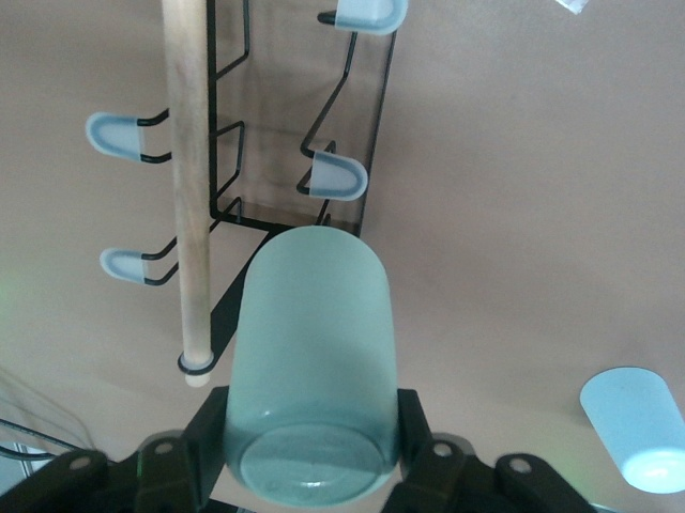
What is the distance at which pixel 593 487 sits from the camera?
0.481 meters

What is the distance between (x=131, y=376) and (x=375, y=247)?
1.177 feet

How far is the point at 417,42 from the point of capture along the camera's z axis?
0.278 m

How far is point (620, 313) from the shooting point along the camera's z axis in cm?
35.9

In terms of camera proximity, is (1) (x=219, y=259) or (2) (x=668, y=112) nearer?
(2) (x=668, y=112)

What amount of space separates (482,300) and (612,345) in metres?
0.129

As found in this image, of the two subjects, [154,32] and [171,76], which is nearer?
[171,76]

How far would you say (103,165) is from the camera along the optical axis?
361 mm

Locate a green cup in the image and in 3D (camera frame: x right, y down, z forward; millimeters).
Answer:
[311, 364], at (-10, 34, 130)

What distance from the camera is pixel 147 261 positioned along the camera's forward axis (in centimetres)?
22.7

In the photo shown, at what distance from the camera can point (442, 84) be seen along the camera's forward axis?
28.9 cm

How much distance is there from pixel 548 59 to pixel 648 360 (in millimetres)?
290

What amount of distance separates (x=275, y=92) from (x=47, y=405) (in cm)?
55.1

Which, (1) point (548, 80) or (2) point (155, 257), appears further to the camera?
(1) point (548, 80)

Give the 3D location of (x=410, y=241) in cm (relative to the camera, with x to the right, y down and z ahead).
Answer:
(5.6, -1.5, 35.4)

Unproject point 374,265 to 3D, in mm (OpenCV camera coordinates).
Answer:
(13, 3, 182)

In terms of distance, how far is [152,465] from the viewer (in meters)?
0.107

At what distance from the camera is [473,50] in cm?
27.5
